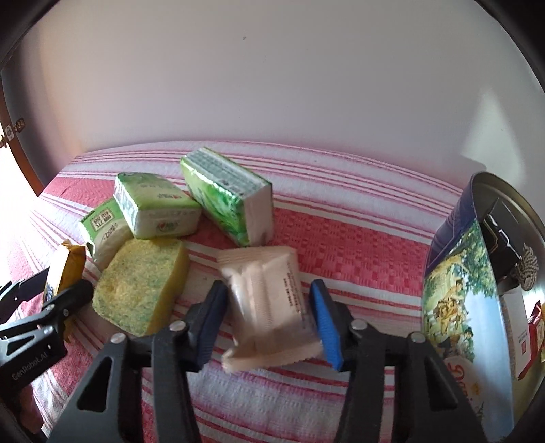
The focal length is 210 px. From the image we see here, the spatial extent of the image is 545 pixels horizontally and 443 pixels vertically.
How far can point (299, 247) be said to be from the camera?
144mm

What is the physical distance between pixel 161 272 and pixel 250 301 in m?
0.056

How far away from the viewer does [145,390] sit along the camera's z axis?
8.1 centimetres

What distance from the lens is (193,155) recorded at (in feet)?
0.434

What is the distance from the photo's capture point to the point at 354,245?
143 mm

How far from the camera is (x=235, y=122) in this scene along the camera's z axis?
240 millimetres

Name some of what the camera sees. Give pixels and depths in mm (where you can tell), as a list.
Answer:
- pale wafer packet [269, 307]: 98 mm
- open tin [477, 290]

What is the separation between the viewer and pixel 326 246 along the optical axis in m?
0.144

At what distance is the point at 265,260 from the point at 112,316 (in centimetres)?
10.0

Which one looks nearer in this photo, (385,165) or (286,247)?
(286,247)

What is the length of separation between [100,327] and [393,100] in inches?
13.34

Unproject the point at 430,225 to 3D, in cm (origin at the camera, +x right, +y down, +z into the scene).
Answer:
(15.4, -0.7, 15.3)

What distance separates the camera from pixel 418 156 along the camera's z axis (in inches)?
7.81

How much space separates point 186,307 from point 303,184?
0.469 ft

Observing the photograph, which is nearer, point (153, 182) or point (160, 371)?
point (160, 371)

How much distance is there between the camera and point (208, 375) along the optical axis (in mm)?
92

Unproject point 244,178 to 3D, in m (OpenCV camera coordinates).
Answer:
(-0.013, -0.030, 0.111)

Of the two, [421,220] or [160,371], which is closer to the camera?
[160,371]
